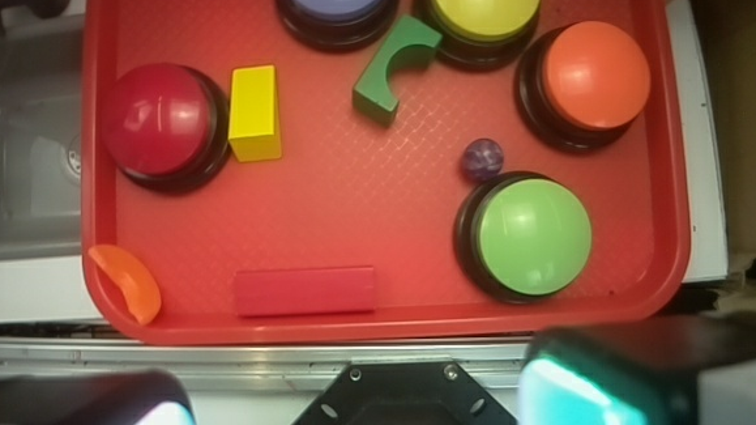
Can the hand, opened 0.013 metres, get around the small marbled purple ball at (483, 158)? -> No.
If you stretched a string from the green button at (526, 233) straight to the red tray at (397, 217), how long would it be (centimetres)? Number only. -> 8.4
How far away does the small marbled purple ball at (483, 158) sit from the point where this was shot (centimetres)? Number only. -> 27.1
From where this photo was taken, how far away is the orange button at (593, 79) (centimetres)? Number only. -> 26.2
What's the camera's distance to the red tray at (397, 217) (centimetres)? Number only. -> 29.4
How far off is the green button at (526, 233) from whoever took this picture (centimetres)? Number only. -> 25.8
